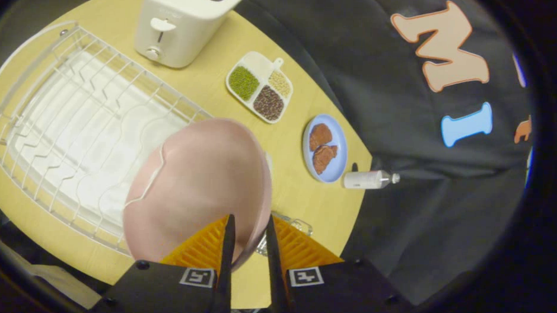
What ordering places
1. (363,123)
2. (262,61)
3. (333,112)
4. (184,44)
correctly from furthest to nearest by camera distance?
1. (363,123)
2. (333,112)
3. (262,61)
4. (184,44)

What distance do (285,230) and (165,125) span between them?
0.299 m

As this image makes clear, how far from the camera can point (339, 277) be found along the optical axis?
0.209ft

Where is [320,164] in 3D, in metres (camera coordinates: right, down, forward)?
(0.117, 0.027, 0.540)

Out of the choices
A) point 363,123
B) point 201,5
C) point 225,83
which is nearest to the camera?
point 201,5

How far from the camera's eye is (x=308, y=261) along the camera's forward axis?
0.085 m

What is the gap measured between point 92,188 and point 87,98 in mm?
184

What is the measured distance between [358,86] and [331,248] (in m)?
0.695

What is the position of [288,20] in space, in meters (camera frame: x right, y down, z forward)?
(0.061, -0.569, 0.548)

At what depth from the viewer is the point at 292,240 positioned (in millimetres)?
108

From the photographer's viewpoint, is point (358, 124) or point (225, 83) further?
point (358, 124)

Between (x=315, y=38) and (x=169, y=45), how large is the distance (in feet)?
1.813

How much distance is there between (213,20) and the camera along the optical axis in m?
0.205

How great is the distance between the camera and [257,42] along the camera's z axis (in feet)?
1.541

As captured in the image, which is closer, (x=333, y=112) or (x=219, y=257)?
(x=219, y=257)

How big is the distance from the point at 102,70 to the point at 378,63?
2.637 ft

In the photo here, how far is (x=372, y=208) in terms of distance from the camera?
1.036m

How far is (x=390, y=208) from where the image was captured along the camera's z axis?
958mm

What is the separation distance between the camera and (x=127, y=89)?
0.252 m

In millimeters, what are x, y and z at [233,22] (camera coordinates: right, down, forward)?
(-115, -448, 425)

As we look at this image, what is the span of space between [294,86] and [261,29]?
383 millimetres

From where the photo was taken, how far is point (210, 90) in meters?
0.373

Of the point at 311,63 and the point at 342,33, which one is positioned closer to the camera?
the point at 342,33
